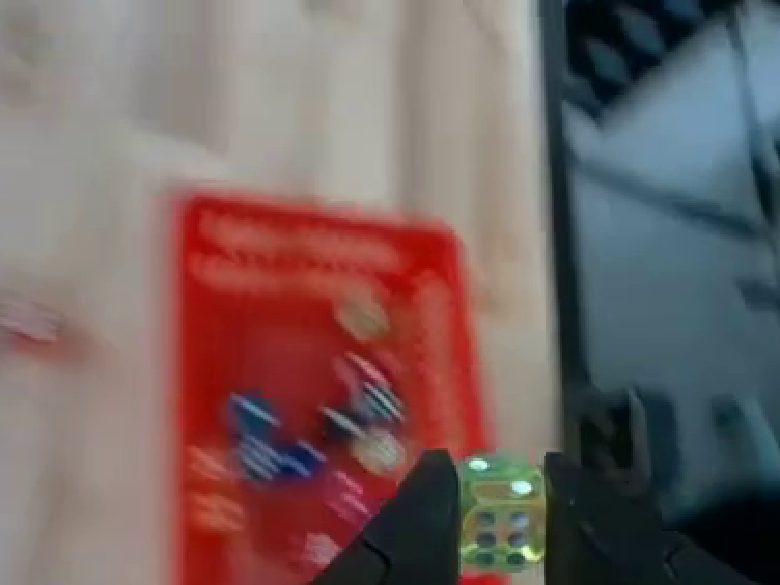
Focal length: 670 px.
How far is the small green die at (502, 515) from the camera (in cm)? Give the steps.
Actual size ~ 1.9 cm
Opposite edges: (500, 454), (504, 570)
Size in pixels = sqrt((504 - 500)**2 + (570 - 454)**2) = 116 px
Distance from the camera = focal length * actual size / size in pixels = 670 * 1.9 / 116 = 11.0 cm
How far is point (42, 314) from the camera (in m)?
0.246
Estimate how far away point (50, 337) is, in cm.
24.5
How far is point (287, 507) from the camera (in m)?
0.263
